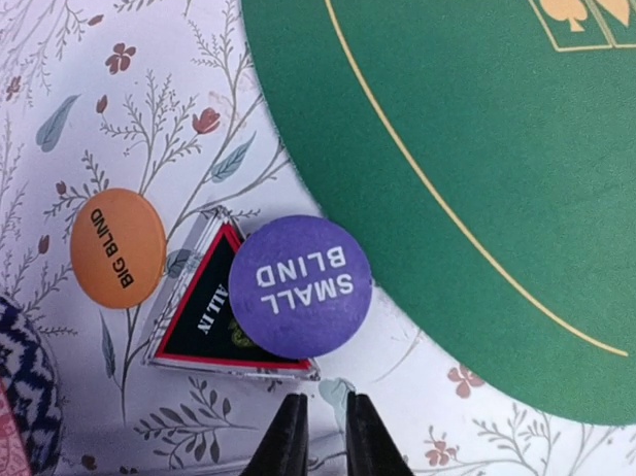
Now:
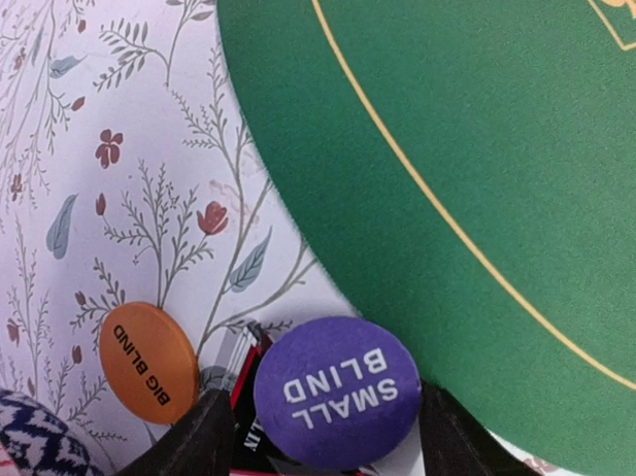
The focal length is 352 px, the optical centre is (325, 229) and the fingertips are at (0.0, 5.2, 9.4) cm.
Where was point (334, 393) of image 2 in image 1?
[300, 281]
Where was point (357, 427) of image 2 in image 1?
[316, 315]
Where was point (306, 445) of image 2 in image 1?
[270, 330]
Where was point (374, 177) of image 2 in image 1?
[345, 104]
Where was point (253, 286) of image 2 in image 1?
[231, 178]
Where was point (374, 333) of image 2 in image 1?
[338, 233]
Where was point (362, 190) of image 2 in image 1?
[334, 111]
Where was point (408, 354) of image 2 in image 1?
[364, 255]
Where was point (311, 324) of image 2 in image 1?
[286, 219]
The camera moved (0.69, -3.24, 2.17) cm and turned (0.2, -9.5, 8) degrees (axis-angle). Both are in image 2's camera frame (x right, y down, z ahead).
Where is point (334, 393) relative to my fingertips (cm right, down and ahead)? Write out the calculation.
Same point in image 1: (300, 281)
Lens distortion: too large to triangulate
Depth ≈ 8.8 cm
Right of the camera ≈ 0.2 cm
Down from the camera ≈ 4.4 cm
From the fingertips = (right, down, depth) - fingertips = (0.2, 4.4, 8.8) - (0.0, 5.2, 9.4) = (0.2, -0.8, -0.6) cm
Between the fingers? yes
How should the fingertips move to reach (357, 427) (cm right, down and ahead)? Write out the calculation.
Same point in image 1: (316, 315)
Lens distortion: too large to triangulate
Depth ≈ 8.6 cm
Right of the camera ≈ 0.9 cm
Down from the camera ≈ 5.4 cm
From the fingertips = (right, down, depth) - fingertips = (0.9, 5.4, 8.6) - (0.0, 5.2, 9.4) = (0.9, 0.2, -0.8) cm
Between the fingers? yes
